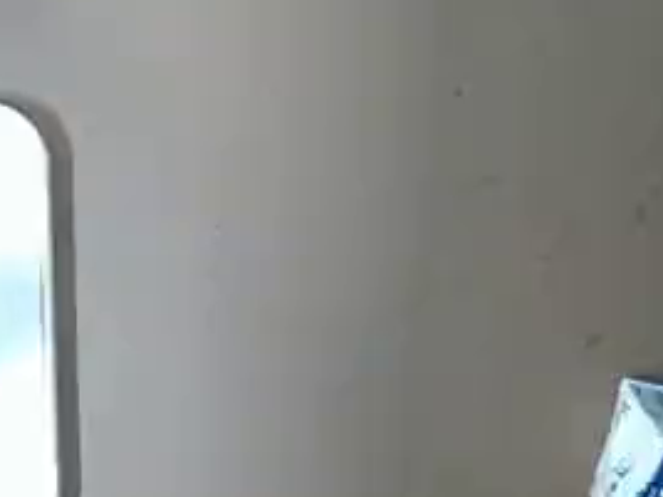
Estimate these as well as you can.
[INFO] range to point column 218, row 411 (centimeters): 57.2
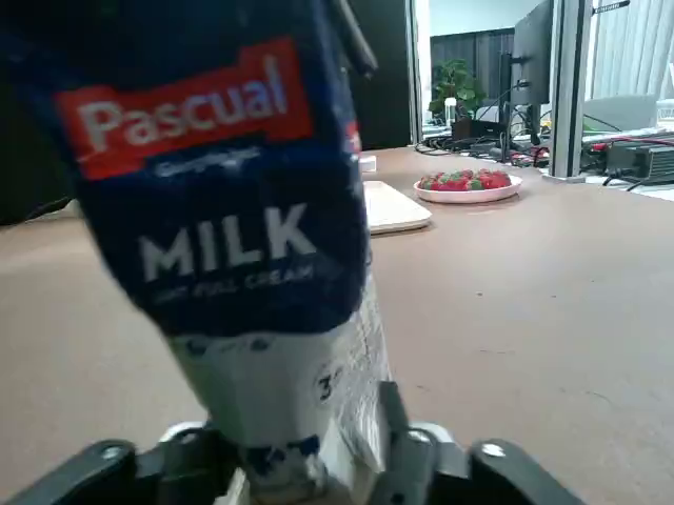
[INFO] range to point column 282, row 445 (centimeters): 9.9
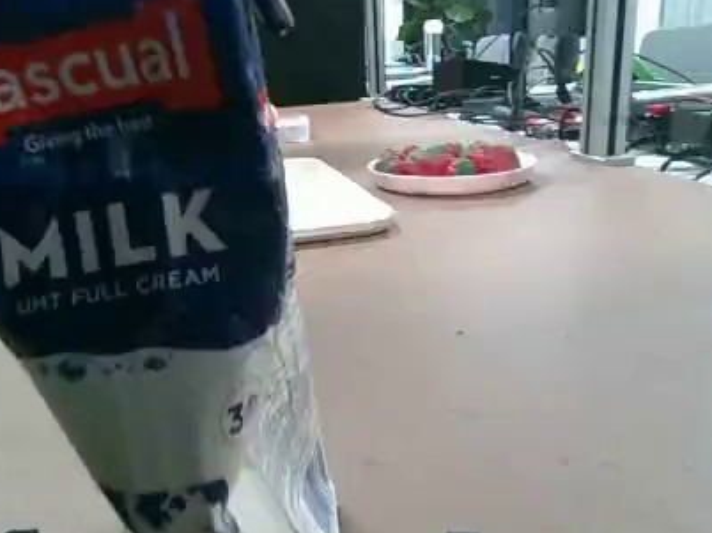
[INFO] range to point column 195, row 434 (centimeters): 12.3
